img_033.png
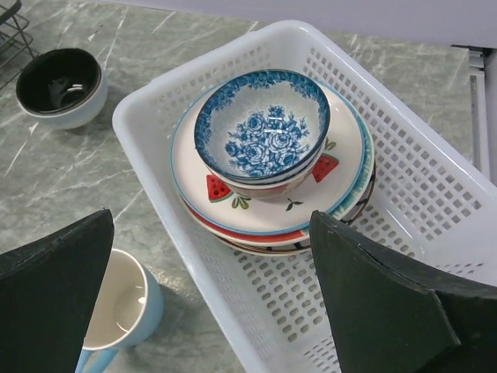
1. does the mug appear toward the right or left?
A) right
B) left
B)
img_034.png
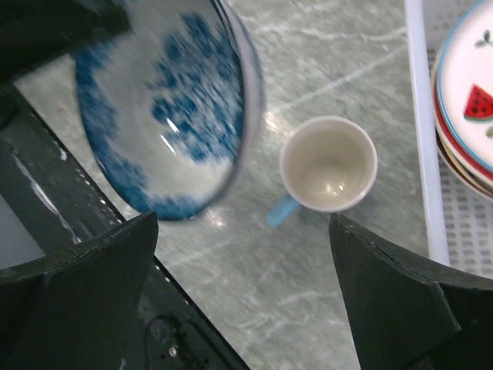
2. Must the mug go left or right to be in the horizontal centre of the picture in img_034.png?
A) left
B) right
A)
